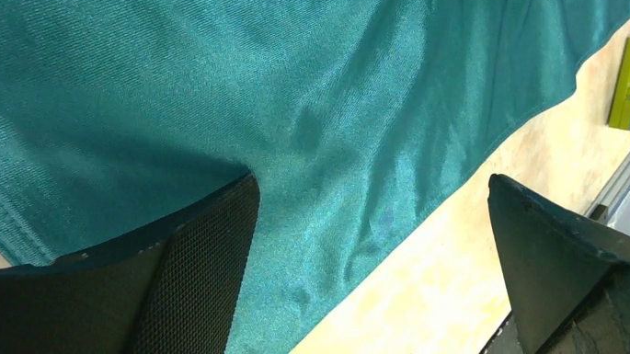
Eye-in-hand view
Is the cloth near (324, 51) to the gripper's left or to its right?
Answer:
left
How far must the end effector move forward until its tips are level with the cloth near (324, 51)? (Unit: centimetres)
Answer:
4.7 cm
